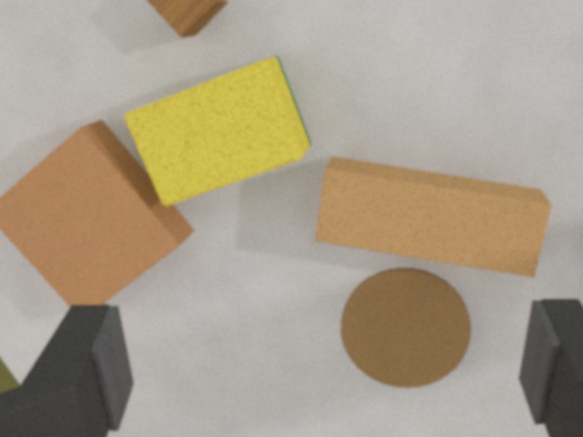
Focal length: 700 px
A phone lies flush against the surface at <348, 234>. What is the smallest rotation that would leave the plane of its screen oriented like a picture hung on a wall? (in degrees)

around 90°

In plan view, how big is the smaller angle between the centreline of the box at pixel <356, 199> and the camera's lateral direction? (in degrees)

around 7°

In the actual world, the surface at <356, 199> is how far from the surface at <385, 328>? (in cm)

around 11 cm

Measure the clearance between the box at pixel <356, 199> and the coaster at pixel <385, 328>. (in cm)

around 2 cm

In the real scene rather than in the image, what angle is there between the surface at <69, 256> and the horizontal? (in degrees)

around 0°

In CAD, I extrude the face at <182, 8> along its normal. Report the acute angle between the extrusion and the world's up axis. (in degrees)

around 0°

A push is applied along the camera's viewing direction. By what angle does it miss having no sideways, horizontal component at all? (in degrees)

around 20°

